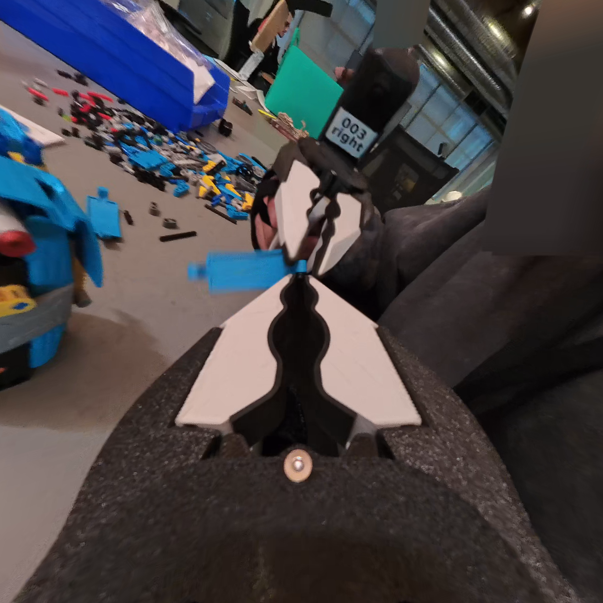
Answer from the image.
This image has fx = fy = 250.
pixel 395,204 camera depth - 132.8 centimeters
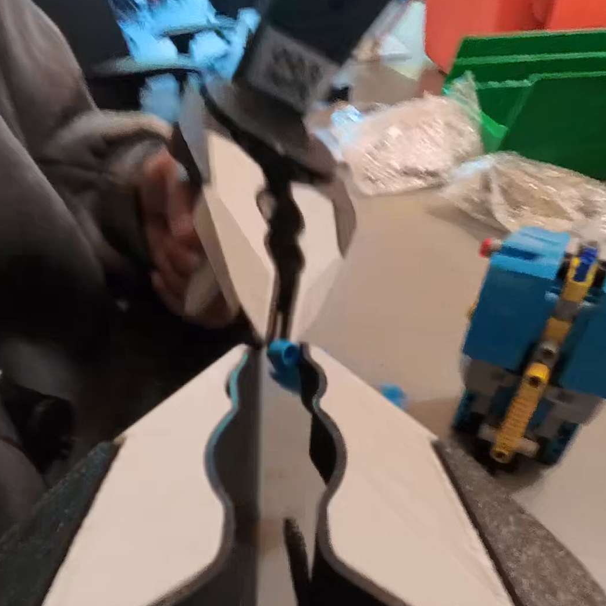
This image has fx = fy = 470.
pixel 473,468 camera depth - 8.5 centimeters
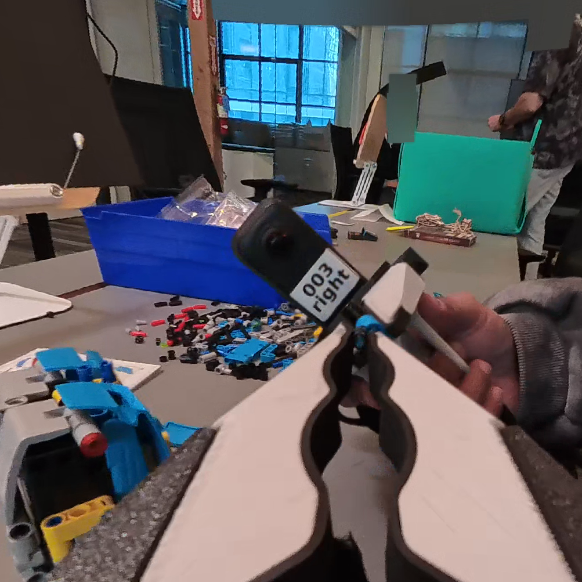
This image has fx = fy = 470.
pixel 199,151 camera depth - 206.4 centimeters
